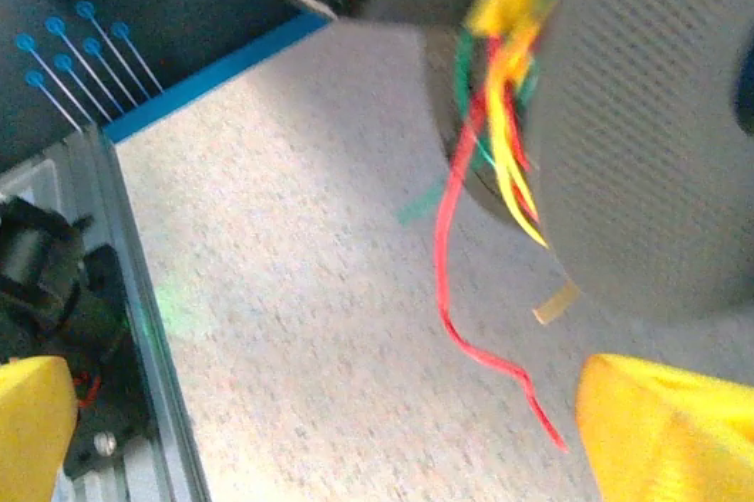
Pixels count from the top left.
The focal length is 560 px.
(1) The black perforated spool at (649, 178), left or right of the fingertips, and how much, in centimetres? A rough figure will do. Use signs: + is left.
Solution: -10
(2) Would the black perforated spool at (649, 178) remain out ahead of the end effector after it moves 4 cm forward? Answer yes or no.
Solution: yes
